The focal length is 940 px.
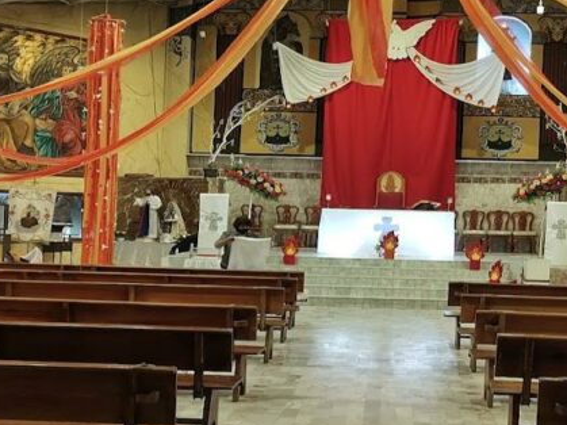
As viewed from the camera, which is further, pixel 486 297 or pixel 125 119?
pixel 125 119

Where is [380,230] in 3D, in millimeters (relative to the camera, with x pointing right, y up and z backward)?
(1692, -317, -16265)

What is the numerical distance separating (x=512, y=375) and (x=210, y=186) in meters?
13.2

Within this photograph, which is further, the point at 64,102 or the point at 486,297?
the point at 64,102

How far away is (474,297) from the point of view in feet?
24.1

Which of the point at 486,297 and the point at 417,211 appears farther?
the point at 417,211

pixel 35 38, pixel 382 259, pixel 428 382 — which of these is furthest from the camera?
pixel 35 38

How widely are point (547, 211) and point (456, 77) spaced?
160 inches

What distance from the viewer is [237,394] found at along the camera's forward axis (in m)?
5.88

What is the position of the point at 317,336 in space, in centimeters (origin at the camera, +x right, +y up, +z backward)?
(34, -122, -926)

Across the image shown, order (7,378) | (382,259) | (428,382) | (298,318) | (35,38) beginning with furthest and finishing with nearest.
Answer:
(35,38) > (382,259) > (298,318) > (428,382) > (7,378)

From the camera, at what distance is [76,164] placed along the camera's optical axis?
7546 mm

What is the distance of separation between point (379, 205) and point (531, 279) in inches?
196

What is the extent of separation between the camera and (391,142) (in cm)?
1915

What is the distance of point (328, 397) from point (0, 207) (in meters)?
9.94

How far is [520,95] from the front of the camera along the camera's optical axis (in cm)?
1920

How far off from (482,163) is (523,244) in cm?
192

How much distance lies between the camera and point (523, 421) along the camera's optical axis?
549cm

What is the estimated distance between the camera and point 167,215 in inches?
656

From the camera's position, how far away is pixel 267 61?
19.9 m

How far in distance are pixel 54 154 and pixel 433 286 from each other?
7953 mm

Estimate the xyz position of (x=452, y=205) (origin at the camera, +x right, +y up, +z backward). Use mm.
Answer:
(3424, 149, -18934)

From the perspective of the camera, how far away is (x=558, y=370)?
4101 millimetres
